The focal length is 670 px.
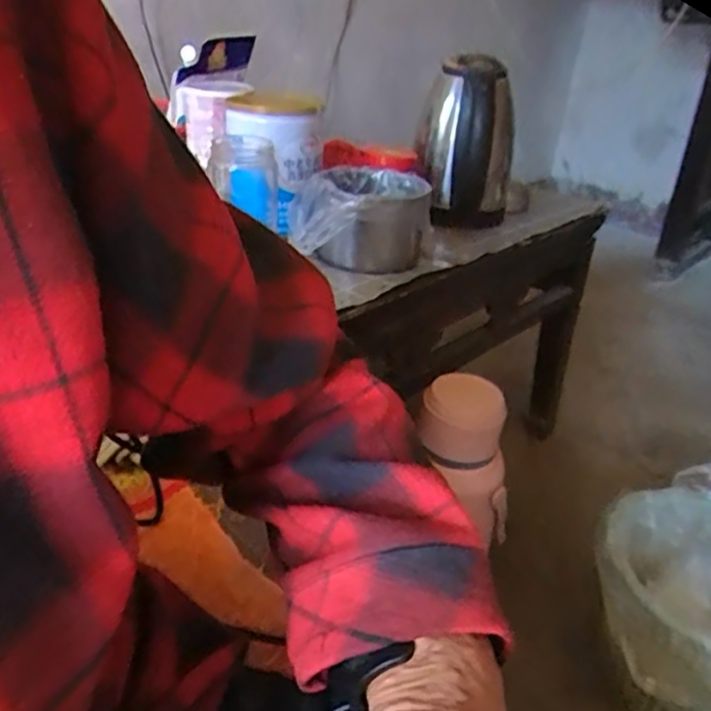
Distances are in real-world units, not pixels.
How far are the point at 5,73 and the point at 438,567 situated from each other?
21.5 cm

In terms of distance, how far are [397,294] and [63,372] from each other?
23.03 inches

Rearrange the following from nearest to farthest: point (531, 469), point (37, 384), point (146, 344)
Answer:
point (37, 384) → point (146, 344) → point (531, 469)

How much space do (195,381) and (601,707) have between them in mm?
802

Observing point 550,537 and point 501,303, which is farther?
point 550,537

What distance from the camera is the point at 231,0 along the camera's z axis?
4.515 ft

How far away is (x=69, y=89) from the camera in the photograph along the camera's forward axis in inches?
8.33

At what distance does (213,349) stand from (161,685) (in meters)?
0.16

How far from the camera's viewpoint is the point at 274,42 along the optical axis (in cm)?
150.0

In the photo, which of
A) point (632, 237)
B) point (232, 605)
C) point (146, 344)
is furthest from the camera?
point (632, 237)

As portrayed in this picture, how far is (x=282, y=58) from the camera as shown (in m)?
1.53

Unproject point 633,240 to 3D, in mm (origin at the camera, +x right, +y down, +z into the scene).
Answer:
(1111, -458, 2675)

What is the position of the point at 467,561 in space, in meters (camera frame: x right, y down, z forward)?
(0.044, 0.080, 0.260)

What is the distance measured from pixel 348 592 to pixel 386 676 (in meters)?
0.03

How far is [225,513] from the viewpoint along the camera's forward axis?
51.2 cm

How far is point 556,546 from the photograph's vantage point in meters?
1.21

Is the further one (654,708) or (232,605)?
(654,708)

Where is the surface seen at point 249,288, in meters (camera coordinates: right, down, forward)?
(-0.046, -0.029, 0.291)

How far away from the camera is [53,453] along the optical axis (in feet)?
0.64

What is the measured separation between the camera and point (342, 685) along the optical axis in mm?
267

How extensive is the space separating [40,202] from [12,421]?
0.06m

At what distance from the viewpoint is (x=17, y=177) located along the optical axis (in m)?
0.18

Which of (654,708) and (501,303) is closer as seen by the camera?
(654,708)
